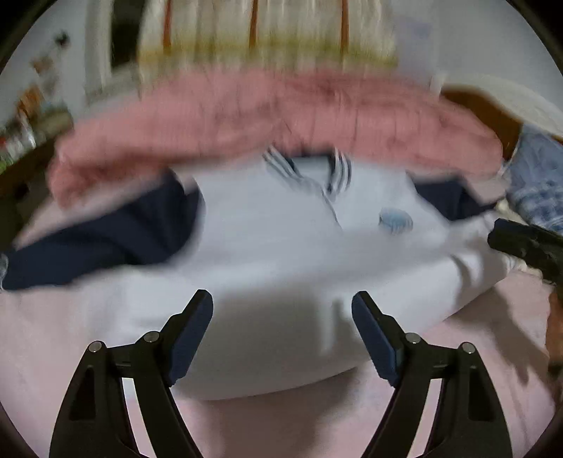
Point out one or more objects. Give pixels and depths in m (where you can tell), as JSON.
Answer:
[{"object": "blue checked cloth", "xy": [538, 176]}, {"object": "blue chest badge", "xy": [396, 220], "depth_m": 0.310}, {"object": "pink bed", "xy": [70, 352]}, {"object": "rumpled pink quilt", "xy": [282, 116], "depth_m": 0.495}, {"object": "white shirt", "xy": [282, 247], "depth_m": 0.261}]

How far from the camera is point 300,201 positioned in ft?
1.094

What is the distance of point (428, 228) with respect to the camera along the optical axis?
29.2cm

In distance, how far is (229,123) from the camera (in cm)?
44.7

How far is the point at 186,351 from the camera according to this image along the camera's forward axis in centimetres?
7.2

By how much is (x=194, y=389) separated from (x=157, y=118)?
46.9 centimetres

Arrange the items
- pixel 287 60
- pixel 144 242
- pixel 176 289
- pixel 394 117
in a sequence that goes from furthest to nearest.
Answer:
pixel 287 60 → pixel 394 117 → pixel 144 242 → pixel 176 289

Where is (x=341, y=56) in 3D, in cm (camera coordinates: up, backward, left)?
(92.4, -80.2, -32.2)

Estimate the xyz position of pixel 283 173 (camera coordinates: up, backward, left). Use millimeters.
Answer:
(111, -383, -7)

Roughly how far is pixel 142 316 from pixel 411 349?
0.692ft

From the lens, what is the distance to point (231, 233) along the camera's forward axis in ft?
0.911

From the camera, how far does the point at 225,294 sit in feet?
0.667

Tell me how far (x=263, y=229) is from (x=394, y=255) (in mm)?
176

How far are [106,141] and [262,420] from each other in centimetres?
51.3

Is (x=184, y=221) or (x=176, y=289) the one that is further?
(x=184, y=221)

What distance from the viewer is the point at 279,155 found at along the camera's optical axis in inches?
15.54

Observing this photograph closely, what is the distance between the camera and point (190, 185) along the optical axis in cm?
35.6

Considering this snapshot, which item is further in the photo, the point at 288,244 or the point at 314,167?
the point at 314,167
